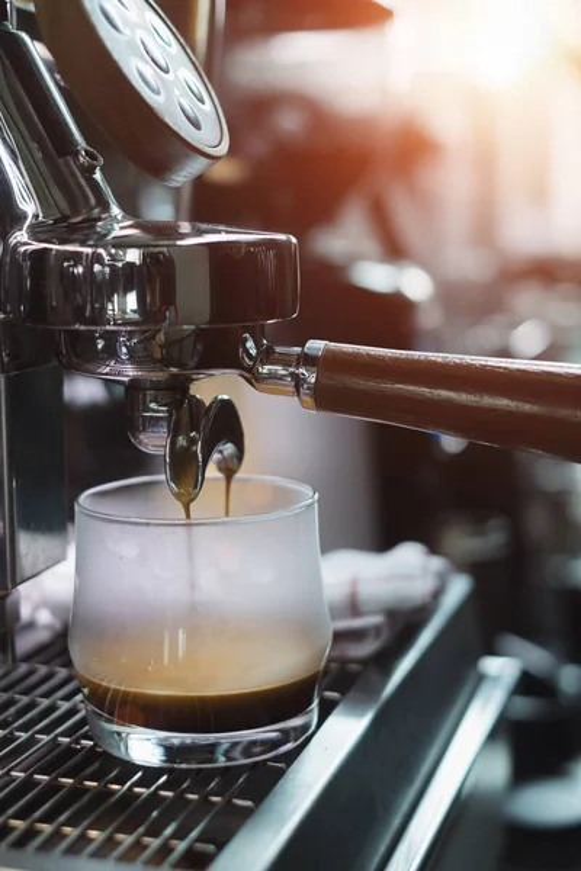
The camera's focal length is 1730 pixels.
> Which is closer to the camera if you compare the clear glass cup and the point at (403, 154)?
the clear glass cup
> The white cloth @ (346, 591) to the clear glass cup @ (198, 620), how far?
148 millimeters
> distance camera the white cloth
669 millimeters
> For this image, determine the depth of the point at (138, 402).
534 millimeters
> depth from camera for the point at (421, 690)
627 millimeters
